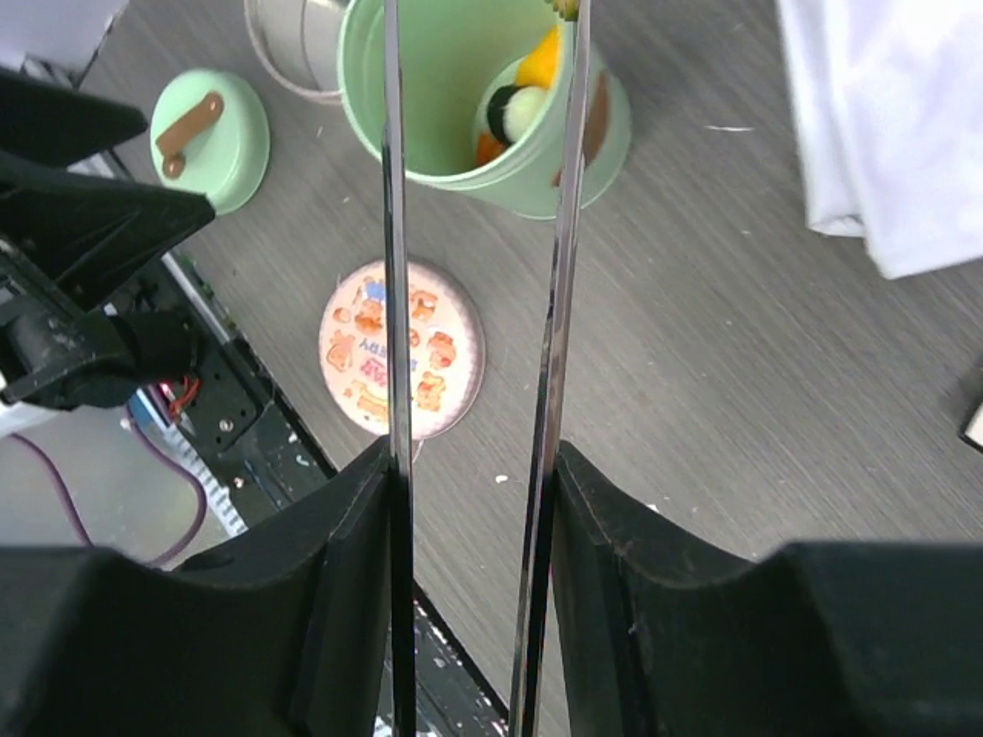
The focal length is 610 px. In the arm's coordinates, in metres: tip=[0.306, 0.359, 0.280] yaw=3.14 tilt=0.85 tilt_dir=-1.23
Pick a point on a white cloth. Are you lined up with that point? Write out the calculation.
White cloth: pixel (885, 72)
Going straight down, the gripper lands at: (622, 369)
Offset right in the image ≈ 0.134 m
Offset up in the image ≈ 0.157 m
Image right, in the arm's axes = (cos(yaw), sin(yaw)) = (cos(3.14), sin(3.14)) = (-1.000, 0.002)
Image up, in the arm's axes = (-sin(yaw), cos(yaw)) = (-0.002, -1.000)
Move = offset right * image right + offset up * image up = 0.134 * (-1.000, 0.002) + 0.157 * (-0.002, -1.000) = (-0.134, -0.157) m
New position = tip + move = (0.306, 0.359) + (-0.134, -0.157) = (0.172, 0.202) m
Distance to move = sqrt((-0.134)^2 + (-0.157)^2) = 0.206 m
Lined up (within 0.02 m)? 0.206 >= 0.02, so no
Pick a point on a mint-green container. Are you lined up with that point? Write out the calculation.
Mint-green container: pixel (463, 46)
Going straight down, the gripper lands at: (622, 369)
Offset right in the image ≈ -0.076 m
Offset up in the image ≈ 0.180 m
Image right, in the arm's axes = (cos(yaw), sin(yaw)) = (cos(3.14), sin(3.14)) = (-1.000, 0.002)
Image up, in the arm's axes = (-sin(yaw), cos(yaw)) = (-0.002, -1.000)
Move = offset right * image right + offset up * image up = -0.076 * (-1.000, 0.002) + 0.180 * (-0.002, -1.000) = (0.076, -0.180) m
New position = tip + move = (0.306, 0.359) + (0.076, -0.180) = (0.382, 0.179) m
Distance to move = sqrt(0.076^2 + (-0.180)^2) = 0.195 m
Lined up (within 0.02 m)? 0.195 >= 0.02, so no
